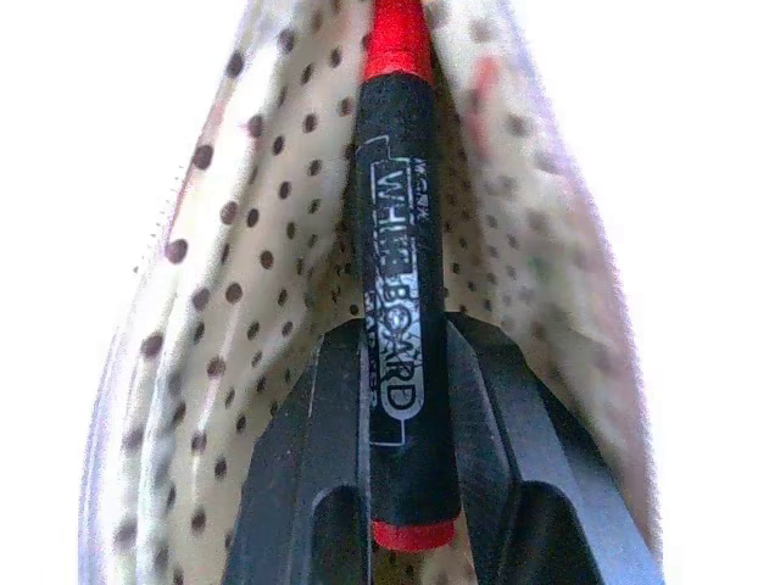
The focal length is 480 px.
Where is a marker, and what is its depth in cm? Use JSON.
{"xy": [395, 280], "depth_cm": 9.0}
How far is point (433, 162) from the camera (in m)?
0.092
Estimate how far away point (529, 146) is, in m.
0.087
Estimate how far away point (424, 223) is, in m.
0.091
